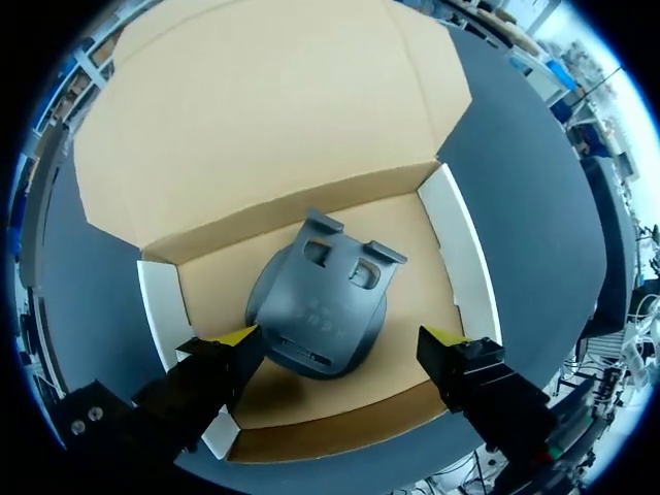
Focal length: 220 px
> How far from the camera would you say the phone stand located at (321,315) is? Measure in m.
0.127
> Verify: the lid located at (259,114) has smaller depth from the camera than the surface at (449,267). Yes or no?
Yes.
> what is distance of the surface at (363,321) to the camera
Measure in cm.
12.9
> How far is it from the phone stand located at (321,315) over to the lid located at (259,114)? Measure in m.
0.117
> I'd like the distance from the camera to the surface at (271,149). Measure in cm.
9.5
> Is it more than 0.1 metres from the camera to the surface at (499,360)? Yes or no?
No.
